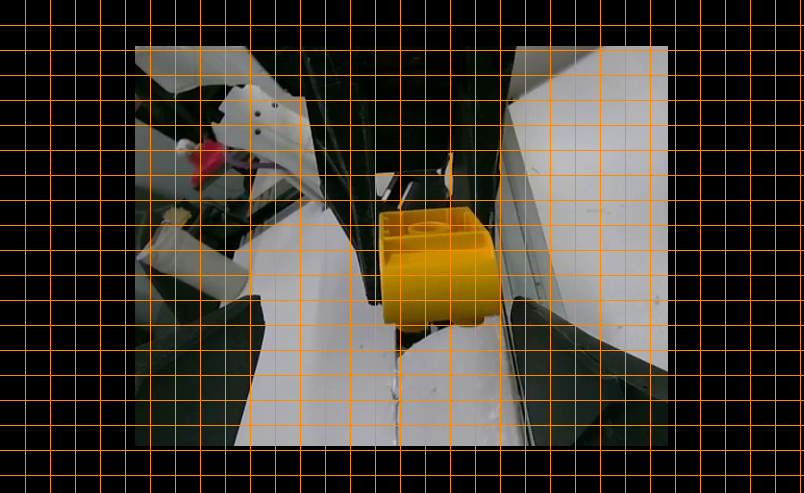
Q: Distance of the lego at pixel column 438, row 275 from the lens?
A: Close to 0.123 m.
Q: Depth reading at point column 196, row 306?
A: That's 1.891 m.
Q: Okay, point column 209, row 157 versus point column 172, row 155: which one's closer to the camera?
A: Point column 209, row 157, by the look of it.
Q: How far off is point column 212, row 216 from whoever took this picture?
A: Estimated at 2.655 m.
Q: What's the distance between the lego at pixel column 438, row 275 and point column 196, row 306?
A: Approximately 1.971 m.
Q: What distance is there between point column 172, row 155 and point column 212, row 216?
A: About 0.437 m, straight-line.
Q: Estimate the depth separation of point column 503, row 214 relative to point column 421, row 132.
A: That's about 0.423 m.
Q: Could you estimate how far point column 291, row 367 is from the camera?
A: That's 0.708 m.
